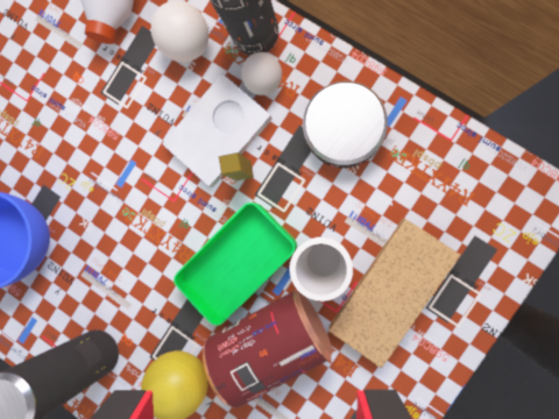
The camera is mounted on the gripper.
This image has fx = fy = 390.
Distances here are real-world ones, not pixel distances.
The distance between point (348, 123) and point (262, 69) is 10 cm.
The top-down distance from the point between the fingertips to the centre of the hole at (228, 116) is 19 cm.
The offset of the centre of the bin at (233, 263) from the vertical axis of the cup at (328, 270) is 9 cm.
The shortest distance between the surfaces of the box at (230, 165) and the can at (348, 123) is 6 cm.
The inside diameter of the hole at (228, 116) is 4 cm.
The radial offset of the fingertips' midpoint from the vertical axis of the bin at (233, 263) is 8 cm.
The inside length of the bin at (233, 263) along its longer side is 12 cm.
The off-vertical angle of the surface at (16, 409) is 90 deg.
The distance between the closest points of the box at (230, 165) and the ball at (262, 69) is 7 cm.
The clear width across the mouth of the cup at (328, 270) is 5 cm.
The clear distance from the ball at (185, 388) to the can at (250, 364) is 2 cm.
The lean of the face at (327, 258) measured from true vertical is 90 deg.
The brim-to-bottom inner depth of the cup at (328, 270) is 8 cm.
